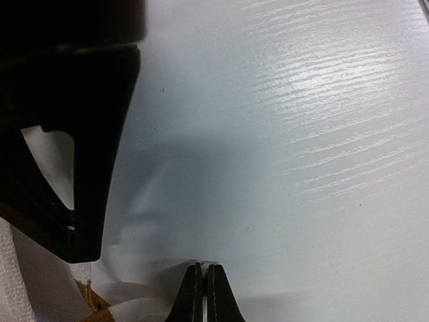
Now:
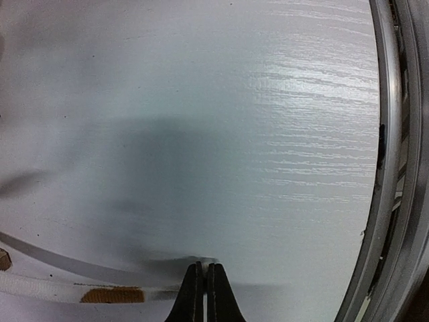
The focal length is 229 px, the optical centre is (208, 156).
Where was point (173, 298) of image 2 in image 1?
on the gripper
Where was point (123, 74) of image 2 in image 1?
[265, 283]
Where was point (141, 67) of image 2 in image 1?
[284, 276]
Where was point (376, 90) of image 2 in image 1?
out of view
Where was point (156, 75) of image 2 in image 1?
[300, 279]
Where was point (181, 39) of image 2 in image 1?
[320, 247]
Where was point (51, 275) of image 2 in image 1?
out of view
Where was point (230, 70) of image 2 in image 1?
[361, 261]
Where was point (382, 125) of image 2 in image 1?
out of view
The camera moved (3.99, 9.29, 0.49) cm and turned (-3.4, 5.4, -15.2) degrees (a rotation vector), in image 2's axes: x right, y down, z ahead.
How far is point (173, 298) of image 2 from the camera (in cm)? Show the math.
Same point in image 1: it moves with the camera, so can't triangulate
Depth ≈ 10.5 cm
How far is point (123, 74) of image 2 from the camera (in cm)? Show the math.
Same point in image 1: (265, 283)
Lens distortion: too large to triangulate
Depth ≈ 9.2 cm
